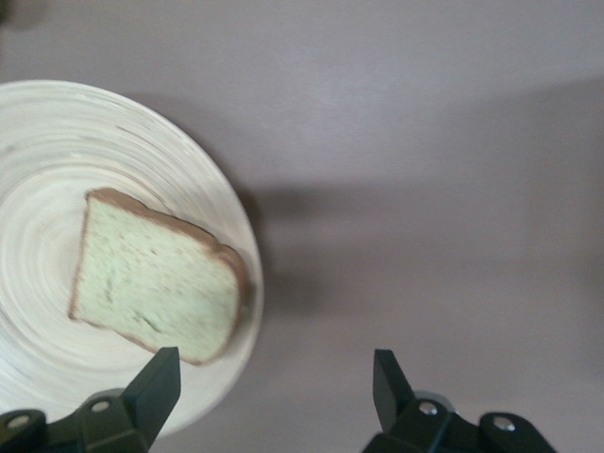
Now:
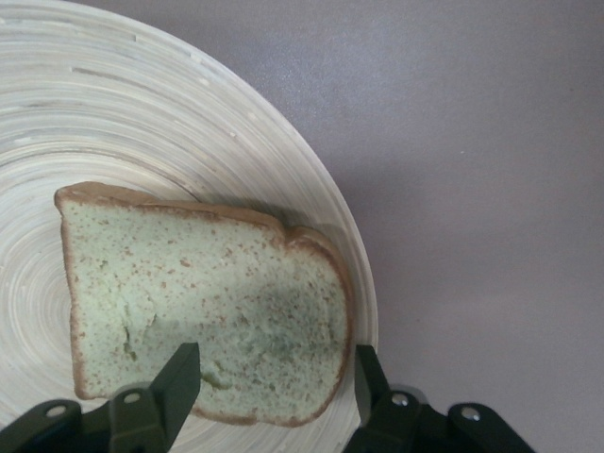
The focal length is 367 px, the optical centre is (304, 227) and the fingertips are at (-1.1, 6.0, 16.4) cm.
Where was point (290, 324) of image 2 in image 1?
[205, 302]
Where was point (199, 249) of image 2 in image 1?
[163, 245]
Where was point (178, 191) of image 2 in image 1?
[160, 205]
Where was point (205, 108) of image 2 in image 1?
[185, 165]
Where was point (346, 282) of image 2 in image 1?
[244, 285]
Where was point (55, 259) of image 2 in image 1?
[75, 229]
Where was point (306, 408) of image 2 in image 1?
[206, 354]
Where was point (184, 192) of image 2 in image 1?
[163, 206]
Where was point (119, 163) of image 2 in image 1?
[129, 181]
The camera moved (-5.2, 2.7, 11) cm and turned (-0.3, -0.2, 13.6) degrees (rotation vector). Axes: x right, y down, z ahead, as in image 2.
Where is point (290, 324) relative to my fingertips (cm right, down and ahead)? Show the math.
In image 1: (205, 302)
Lens distortion: small
Without the rotation = (205, 302) rotated by (0.3, 0.2, -13.6) degrees = (227, 321)
Disparity in x = 227 - 290 = -63 px
Pixels from centre = 227 - 304 = -77 px
Depth = (focal length · move right - pixels from centre · move ahead) / disparity = (367 · (-5.2) - (-77) · 11) / (-63) = (-1908.4 - (-847)) / (-63) = -1061.4 / (-63) = 16.8 cm
Right of the camera = (x - centre x) · depth / focal length = (290 - 304) · 16.8 / 367 = -0.6 cm
Down from the camera = (y - centre y) · depth / focal length = (324 - 227) · 16.8 / 367 = 4.4 cm
From the fingertips = (right, down, depth) - fingertips = (-0.6, 4.4, 16.8) - (-1.1, 6.0, 16.4) = (0.5, -1.6, 0.4) cm
If I closed now, would that point be between the fingertips? maybe
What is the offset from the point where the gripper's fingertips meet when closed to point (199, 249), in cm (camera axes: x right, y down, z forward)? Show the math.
In image 1: (163, 245)
Lens distortion: small
Without the rotation = (163, 245) rotated by (0.3, 0.2, -13.6) degrees = (172, 276)
Disparity in x = 172 - 199 = -27 px
Pixels from centre = 172 - 304 = -132 px
Depth = (focal length · move right - pixels from centre · move ahead) / disparity = (367 · (-5.2) - (-132) · 11) / (-27) = (-1908.4 - (-1452)) / (-27) = -456.4 / (-27) = 16.9 cm
Right of the camera = (x - centre x) · depth / focal length = (199 - 304) · 16.9 / 367 = -4.8 cm
Down from the camera = (y - centre y) · depth / focal length = (249 - 227) · 16.9 / 367 = 1.0 cm
From the fingertips = (right, down, depth) - fingertips = (-4.8, 1.0, 16.9) - (-1.1, 6.0, 16.4) = (-3.7, -5.0, 0.5) cm
If I closed now, would that point be between the fingertips? no
